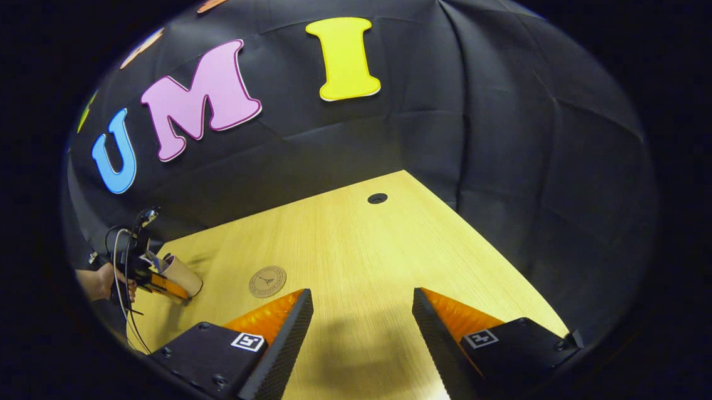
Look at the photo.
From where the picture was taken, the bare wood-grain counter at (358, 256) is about 35.2cm away.
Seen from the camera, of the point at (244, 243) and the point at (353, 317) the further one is the point at (244, 243).
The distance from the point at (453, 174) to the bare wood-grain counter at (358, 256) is 44.2cm.
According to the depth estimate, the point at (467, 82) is 41.6cm from the camera.
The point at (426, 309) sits 10.3cm from the camera.
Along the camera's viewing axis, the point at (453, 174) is 59.0cm out.
